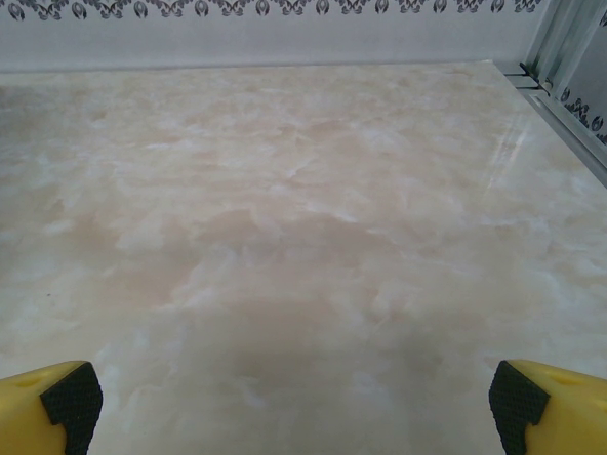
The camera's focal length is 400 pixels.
Query: From this vantage point, how far off is pixel (496, 364)? Use inches. Return JSON.
Result: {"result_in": 7.3}
Query: Can you tell how far pixel (198, 17) is from the camera? Use inches. Return JSON.
Result: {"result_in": 15.7}
Query: which one closer to camera, pixel (604, 382) or pixel (283, 442)? Return JSON.
Result: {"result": "pixel (604, 382)"}
